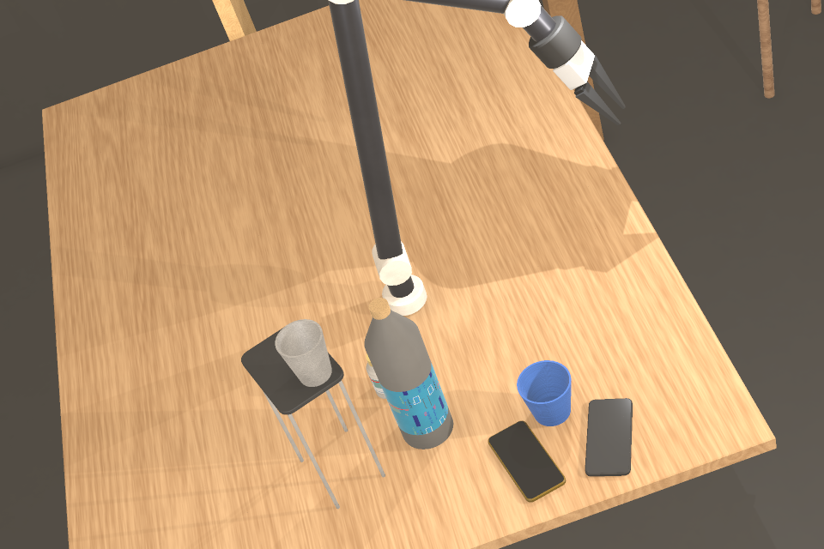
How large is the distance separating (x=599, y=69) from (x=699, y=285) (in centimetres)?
117.3

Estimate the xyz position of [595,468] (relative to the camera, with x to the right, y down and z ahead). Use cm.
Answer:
(28.4, 30.1, 203.8)

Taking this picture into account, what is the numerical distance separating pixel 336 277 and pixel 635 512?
0.89 meters

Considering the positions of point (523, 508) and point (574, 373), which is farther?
point (574, 373)

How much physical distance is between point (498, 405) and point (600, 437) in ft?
0.62

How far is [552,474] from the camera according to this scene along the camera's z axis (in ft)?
6.73

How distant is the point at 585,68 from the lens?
214.8cm

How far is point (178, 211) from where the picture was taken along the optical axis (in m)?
2.73

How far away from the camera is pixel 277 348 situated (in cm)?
189.4

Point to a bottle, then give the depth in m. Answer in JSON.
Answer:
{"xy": [407, 377], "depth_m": 2.025}

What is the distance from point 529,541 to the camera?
2.86 metres

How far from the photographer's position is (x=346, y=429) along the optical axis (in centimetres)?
221.7

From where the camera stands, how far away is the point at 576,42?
211.6 centimetres

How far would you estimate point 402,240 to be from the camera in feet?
8.22

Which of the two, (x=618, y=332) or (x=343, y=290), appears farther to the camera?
(x=343, y=290)

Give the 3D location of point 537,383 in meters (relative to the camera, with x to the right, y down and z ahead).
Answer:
(0.205, 0.178, 2.141)

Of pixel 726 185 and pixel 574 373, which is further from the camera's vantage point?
pixel 726 185

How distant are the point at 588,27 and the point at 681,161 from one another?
2.312 ft

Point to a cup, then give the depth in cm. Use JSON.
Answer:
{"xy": [546, 391], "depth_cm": 215.4}
